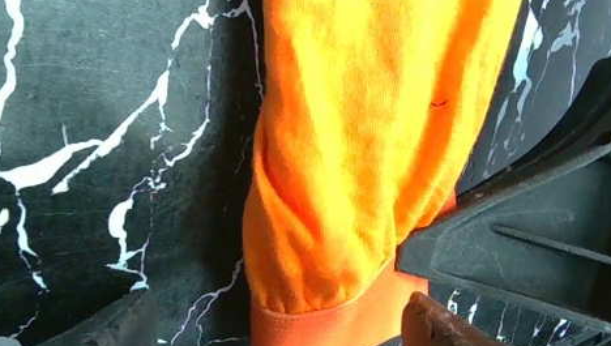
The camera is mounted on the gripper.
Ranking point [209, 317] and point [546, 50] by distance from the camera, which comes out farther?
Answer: Point [546, 50].
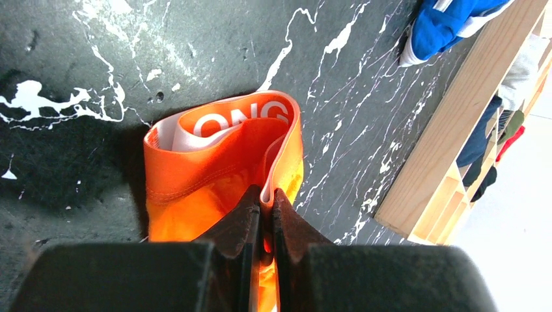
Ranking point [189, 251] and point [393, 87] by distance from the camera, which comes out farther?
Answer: Point [393, 87].
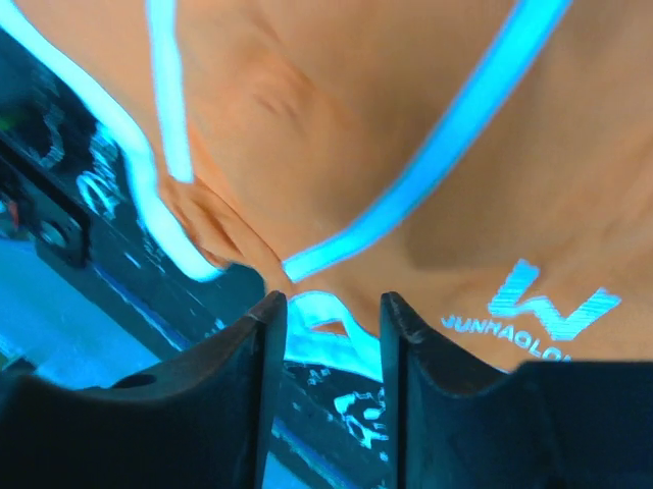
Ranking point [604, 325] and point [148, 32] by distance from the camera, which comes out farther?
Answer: Point [148, 32].
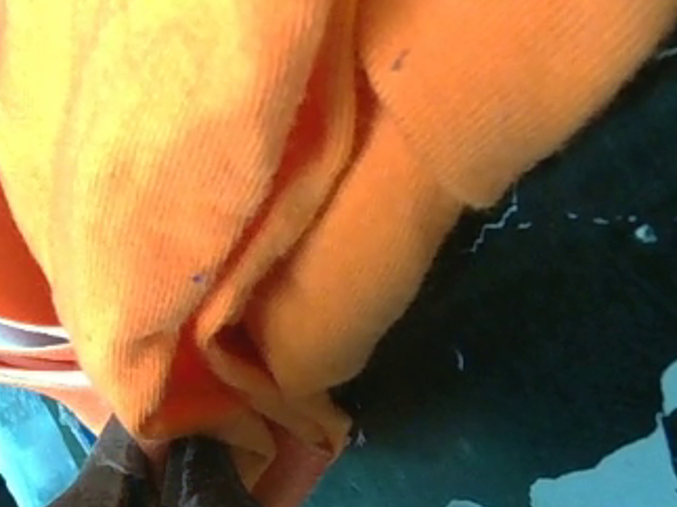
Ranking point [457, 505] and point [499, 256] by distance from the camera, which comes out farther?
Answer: Point [457, 505].
